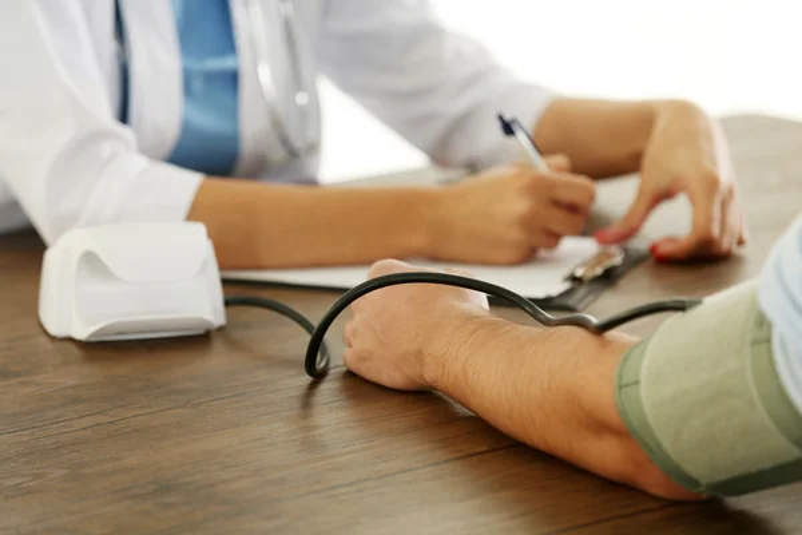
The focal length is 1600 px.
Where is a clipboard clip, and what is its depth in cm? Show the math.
Location: (598, 264)
Endpoints: (567, 278), (624, 250)
Apparent size = √((624 - 567)² + (278 - 250)²) = 64 px
Real size ≈ 4.4 cm
Depth = focal length · real size / apparent size = 1600 · 4.4 / 64 = 110.0 cm
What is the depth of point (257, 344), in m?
0.98
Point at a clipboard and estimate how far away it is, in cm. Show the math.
Location: (531, 277)
Endpoints: (222, 277), (647, 253)
Apparent size = √((647 - 222)² + (277 - 253)²) = 426 px
Real size ≈ 28.8 cm
Depth = focal length · real size / apparent size = 1600 · 28.8 / 426 = 108.2 cm
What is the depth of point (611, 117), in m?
1.33
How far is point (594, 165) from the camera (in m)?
1.36
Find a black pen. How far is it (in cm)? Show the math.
Location: (523, 142)
Endpoints: (501, 114), (547, 171)
Apparent size = √((547 - 501)² + (171 - 114)²) = 73 px
Real size ≈ 5.5 cm
Depth = focal length · real size / apparent size = 1600 · 5.5 / 73 = 120.5 cm
